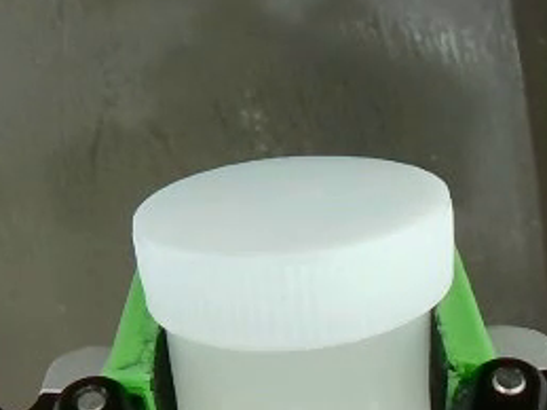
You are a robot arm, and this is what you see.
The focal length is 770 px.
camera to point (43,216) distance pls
Approx. 0.270 m.
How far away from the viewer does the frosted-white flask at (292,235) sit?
Approx. 0.119 m.
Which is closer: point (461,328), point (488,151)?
Point (461,328).
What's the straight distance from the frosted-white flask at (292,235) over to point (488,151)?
Approx. 0.155 m.
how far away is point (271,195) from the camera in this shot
Approx. 0.136 m.
